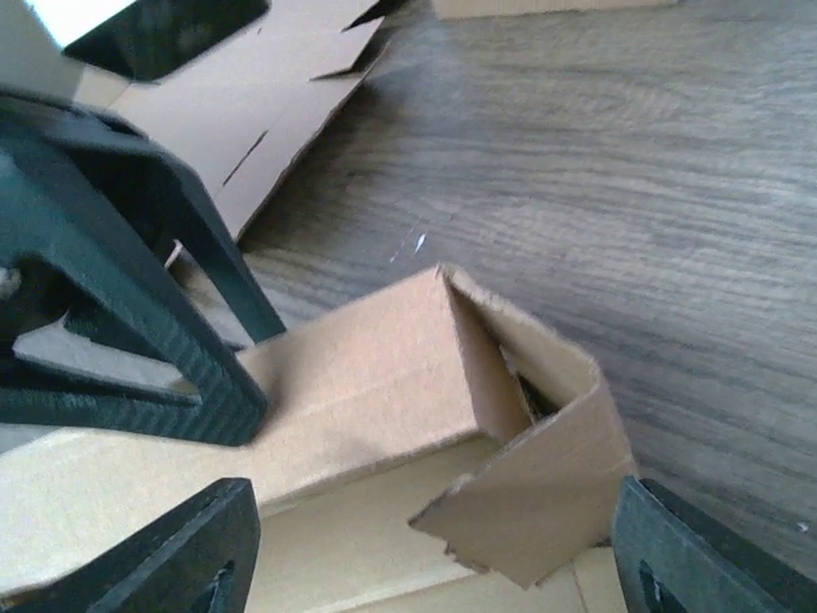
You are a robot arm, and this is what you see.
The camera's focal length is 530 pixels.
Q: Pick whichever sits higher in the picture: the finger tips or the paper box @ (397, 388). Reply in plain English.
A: The paper box @ (397, 388) is higher in the picture.
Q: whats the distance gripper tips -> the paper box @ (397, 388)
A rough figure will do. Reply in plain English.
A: The gap from the gripper tips to the paper box @ (397, 388) is around 4cm.
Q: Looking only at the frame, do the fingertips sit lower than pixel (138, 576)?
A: No.
